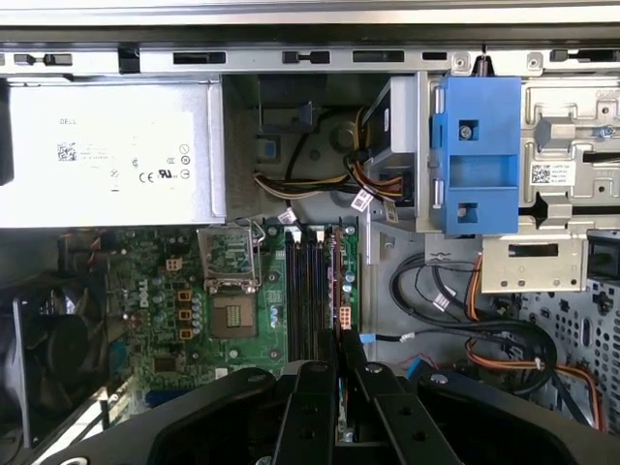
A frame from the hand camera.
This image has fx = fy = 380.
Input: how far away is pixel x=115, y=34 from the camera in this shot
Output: 18.9 centimeters.
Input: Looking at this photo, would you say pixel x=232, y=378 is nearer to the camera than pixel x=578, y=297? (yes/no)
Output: Yes.
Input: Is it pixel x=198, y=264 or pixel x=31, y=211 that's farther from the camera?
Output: Pixel x=198, y=264.
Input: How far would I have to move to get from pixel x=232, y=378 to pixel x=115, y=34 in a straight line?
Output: 17.9 centimeters.
